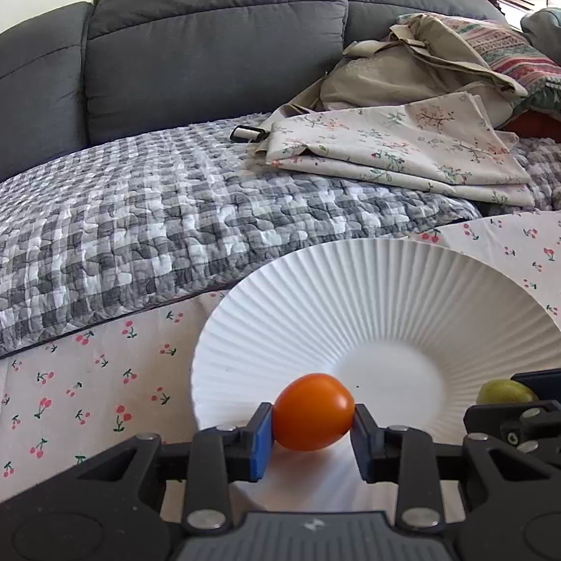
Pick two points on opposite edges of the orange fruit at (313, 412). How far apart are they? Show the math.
Real size ~ 3.3 cm
Opposite edges: (313, 373), (313, 451)
Size in the image = 451 - 373 = 78 px
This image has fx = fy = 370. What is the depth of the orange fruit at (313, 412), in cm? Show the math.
Distance from the camera = focal length * real size / size in the image = 370 * 3.3 / 78 = 15.7 cm
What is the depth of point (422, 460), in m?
0.08
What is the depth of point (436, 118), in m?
0.43
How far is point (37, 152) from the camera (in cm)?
53.9
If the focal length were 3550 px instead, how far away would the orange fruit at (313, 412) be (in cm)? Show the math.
Distance from the camera = focal length * real size / size in the image = 3550 * 3.3 / 78 = 150.2 cm
